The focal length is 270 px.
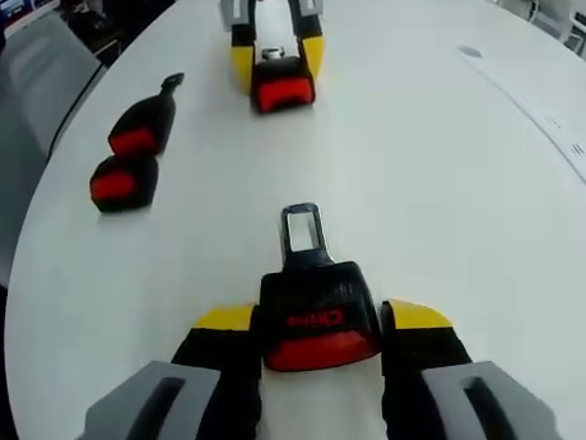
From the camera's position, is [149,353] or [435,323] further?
[149,353]

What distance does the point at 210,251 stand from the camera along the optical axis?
152 mm

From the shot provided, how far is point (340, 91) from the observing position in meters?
0.226

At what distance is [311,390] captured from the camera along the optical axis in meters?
0.107

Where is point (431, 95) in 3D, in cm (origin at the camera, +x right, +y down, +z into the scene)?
(13.2, -11.7, 21.4)

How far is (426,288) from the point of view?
0.126 meters

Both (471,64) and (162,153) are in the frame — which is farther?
(471,64)

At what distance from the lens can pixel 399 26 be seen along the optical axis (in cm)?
33.0

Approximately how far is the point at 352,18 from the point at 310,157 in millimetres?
356

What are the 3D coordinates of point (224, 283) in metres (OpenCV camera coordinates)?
(-0.037, 0.035, 0.141)

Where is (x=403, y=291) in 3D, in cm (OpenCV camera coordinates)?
(5.5, 3.8, 12.7)

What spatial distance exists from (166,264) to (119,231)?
0.055 meters

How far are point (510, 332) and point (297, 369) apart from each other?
0.376 ft

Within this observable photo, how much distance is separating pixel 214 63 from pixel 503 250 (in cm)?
36.3

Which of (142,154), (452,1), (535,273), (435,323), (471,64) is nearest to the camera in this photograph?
(435,323)

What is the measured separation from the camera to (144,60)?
361 mm

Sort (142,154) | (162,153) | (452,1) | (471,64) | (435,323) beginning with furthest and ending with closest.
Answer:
(452,1) → (471,64) → (162,153) → (142,154) → (435,323)

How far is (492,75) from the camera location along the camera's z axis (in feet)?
0.763

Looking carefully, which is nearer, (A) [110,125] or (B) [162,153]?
(B) [162,153]

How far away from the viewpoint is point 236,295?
0.137m

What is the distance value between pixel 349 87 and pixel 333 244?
164 millimetres

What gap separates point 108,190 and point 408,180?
0.208 metres

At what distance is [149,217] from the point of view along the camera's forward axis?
17.1cm
